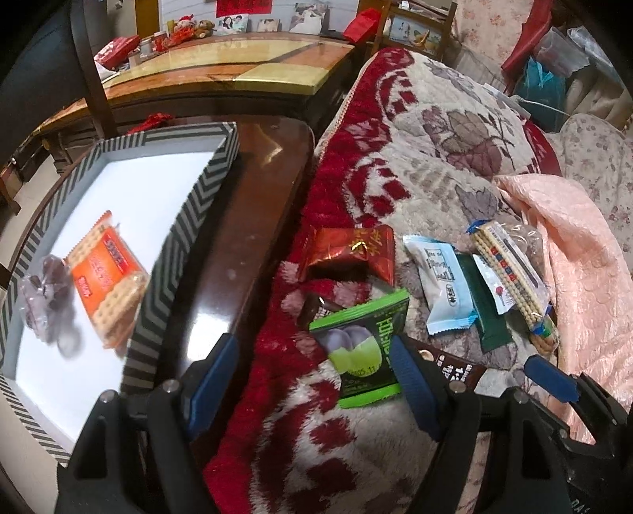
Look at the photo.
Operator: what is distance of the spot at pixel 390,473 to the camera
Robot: 11.6 cm.
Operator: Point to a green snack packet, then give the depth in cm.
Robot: 364,348, 12.6 cm
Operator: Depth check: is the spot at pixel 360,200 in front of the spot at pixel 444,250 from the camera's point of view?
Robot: No.
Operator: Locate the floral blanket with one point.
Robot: 454,131
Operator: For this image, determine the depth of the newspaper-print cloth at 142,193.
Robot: Not in the image.
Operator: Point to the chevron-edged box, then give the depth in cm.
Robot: 173,253, 14.0 cm
